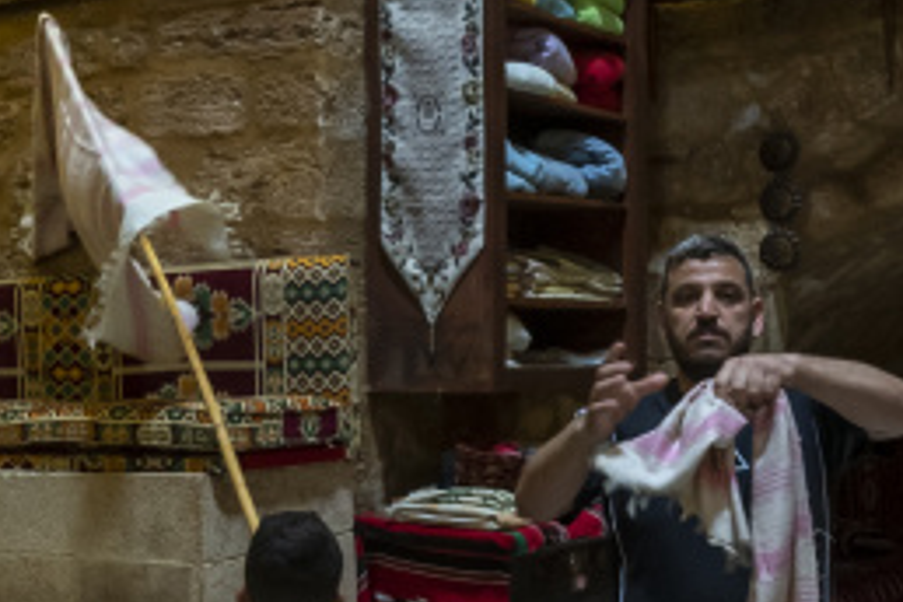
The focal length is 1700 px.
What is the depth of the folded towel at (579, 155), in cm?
491.0
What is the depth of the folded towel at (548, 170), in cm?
466.0
